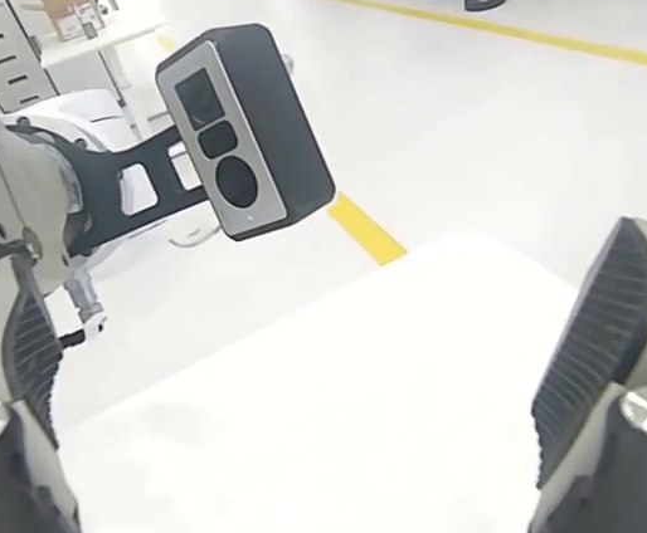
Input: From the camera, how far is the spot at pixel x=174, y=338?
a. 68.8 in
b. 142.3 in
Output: a. 68.8 in
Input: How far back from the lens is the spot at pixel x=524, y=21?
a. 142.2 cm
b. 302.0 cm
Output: b. 302.0 cm
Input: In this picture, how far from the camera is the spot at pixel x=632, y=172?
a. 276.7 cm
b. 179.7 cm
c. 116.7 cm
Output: b. 179.7 cm
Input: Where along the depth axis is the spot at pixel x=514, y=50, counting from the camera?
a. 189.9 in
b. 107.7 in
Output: b. 107.7 in
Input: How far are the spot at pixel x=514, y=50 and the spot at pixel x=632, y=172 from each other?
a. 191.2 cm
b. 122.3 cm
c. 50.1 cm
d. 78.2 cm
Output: b. 122.3 cm
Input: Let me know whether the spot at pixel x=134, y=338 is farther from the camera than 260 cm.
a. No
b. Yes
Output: a. No
